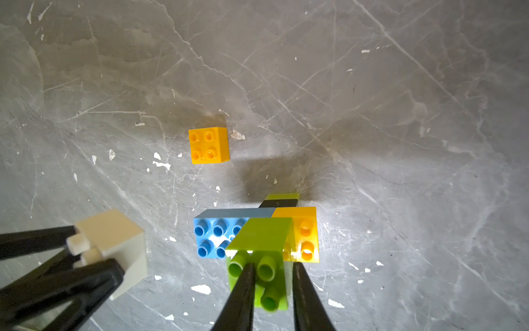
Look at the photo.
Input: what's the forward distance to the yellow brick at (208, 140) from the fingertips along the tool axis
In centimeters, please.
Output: 10.1cm
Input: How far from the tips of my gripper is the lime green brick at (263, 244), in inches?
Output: 0.6in
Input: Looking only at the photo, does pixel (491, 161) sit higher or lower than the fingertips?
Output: Higher
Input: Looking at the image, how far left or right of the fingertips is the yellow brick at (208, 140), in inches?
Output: 2.4in left
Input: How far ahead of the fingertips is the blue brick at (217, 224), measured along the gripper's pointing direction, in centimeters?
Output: 4.4cm
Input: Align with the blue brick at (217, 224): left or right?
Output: Left
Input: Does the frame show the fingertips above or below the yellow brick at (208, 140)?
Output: Below
